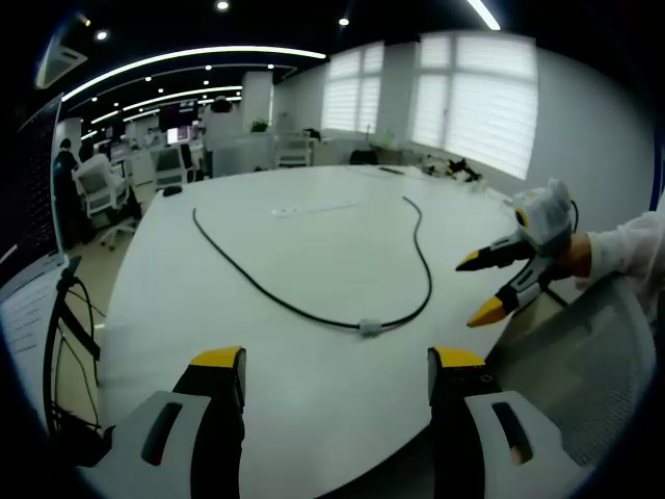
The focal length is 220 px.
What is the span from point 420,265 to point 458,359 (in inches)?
15.12

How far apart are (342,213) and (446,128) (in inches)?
92.60

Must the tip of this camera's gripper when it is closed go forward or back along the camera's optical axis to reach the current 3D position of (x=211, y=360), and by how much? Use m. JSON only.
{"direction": "back", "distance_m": 0.034}

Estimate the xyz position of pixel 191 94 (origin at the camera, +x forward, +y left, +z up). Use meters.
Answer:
(4.045, 4.099, 4.474)

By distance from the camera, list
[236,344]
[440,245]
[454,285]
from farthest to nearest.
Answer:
[440,245]
[454,285]
[236,344]

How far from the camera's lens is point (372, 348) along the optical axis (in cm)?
27.1

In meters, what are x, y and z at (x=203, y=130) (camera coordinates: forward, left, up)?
(2.033, 1.613, 1.469)

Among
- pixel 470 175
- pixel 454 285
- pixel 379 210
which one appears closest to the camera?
pixel 454 285

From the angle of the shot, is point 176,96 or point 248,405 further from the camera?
point 176,96

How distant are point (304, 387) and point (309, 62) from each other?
5.36 m

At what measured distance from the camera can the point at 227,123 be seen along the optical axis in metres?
2.06

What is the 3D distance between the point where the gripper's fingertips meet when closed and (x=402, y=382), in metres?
0.17

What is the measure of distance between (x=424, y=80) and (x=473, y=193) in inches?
78.61

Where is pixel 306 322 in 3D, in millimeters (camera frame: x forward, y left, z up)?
(301, 42, -103)

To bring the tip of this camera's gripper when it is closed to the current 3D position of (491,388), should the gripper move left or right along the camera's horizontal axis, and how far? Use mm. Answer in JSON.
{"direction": "right", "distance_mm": 59}

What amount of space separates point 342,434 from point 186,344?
0.23m

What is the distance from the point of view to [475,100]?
162.8cm

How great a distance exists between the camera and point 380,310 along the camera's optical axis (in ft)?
1.10

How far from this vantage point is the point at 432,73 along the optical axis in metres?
1.87

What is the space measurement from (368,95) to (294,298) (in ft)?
11.75

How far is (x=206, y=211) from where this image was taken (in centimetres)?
60.2

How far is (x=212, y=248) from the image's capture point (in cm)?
43.4

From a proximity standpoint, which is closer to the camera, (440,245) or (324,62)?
(440,245)

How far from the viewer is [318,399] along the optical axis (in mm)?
205

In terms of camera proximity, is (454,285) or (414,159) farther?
(414,159)

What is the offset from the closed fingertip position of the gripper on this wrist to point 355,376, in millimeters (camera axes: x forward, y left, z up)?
(118, -21, -93)

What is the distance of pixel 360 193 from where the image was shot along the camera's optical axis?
84.0 cm
